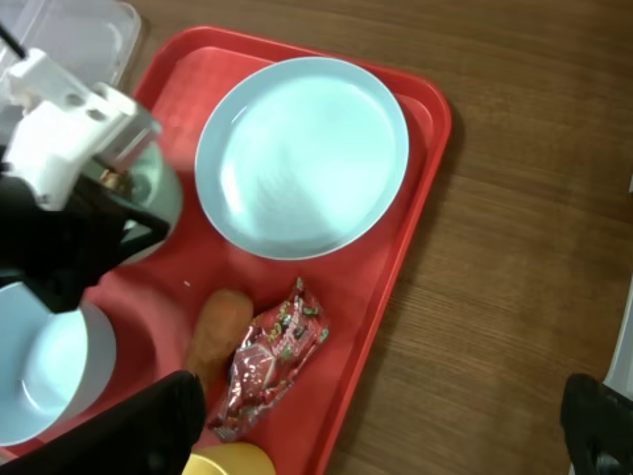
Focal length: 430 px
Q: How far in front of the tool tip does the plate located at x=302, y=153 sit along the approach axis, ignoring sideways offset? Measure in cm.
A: ~30.1 centimetres
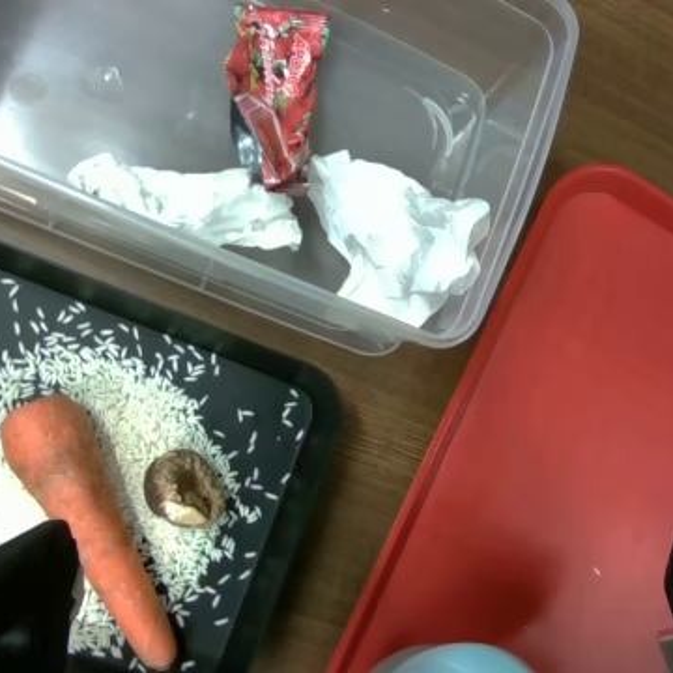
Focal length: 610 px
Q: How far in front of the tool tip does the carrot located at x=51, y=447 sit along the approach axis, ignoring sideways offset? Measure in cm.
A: ~15.5 centimetres
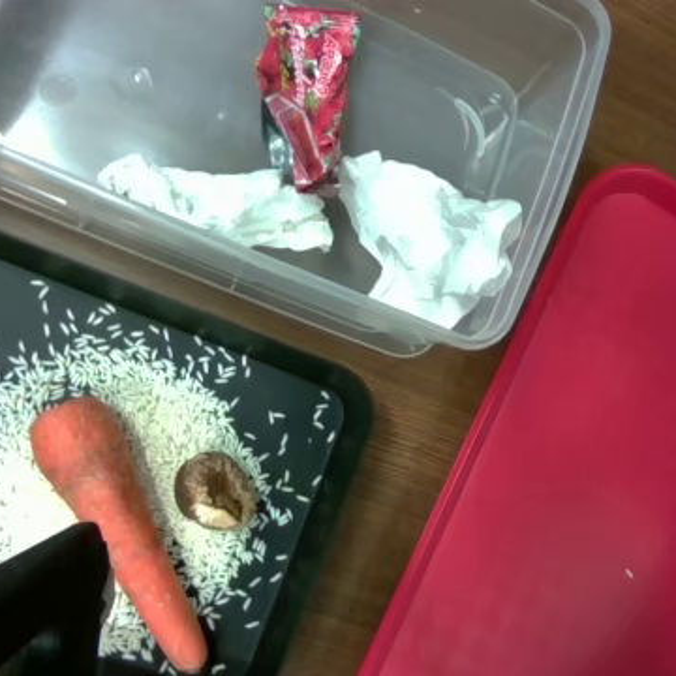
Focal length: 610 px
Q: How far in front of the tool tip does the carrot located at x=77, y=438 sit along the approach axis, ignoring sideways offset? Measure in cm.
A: ~15.8 centimetres
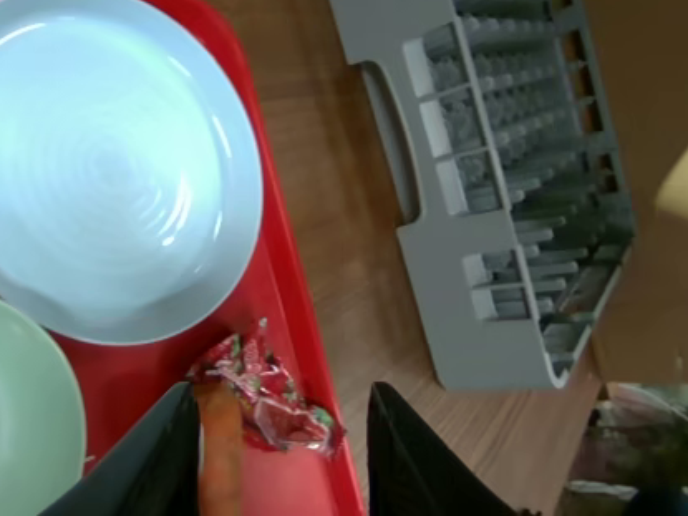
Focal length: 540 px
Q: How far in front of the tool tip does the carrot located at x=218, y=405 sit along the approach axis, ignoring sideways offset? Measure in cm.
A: ~13.3 centimetres
